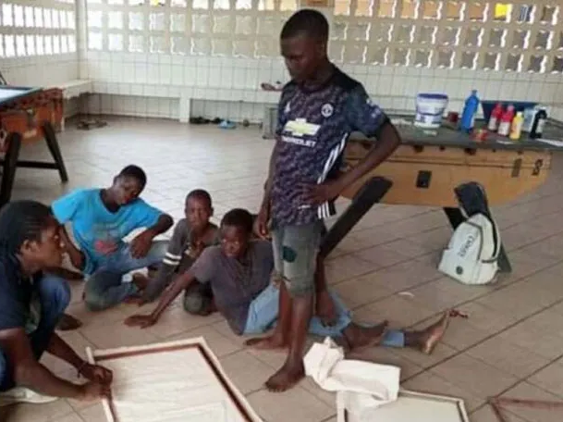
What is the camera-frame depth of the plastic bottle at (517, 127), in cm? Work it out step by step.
Edge pixels: (520, 111), (513, 140)
Physical size parallel to the image plane ≈ 16.0 cm
Size in pixels = √((520 − 513)² + (140 − 111)²) = 30 px
Focal length ≈ 550 px
Distance from the camera = focal length × physical size / size in pixels = 550 × 16.0 / 30 = 293.3 cm
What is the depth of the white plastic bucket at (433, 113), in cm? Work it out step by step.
Edge pixels: (431, 93), (431, 128)
Physical size parallel to the image plane ≈ 20.4 cm
Size in pixels = 128 − 93 = 35 px
Distance from the camera = focal length × physical size / size in pixels = 550 × 20.4 / 35 = 320.6 cm
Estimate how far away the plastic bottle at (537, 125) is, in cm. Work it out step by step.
Edge pixels: (543, 107), (533, 138)
Physical size parallel to the image plane ≈ 18.1 cm
Size in pixels = √((543 − 533)² + (138 − 107)²) = 33 px
Distance from the camera = focal length × physical size / size in pixels = 550 × 18.1 / 33 = 301.7 cm
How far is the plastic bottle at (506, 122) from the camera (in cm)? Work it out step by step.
Edge pixels: (511, 104), (501, 135)
Physical size parallel to the image plane ≈ 18.0 cm
Size in pixels = √((511 − 501)² + (135 − 104)²) = 33 px
Distance from the camera = focal length × physical size / size in pixels = 550 × 18.0 / 33 = 300.0 cm
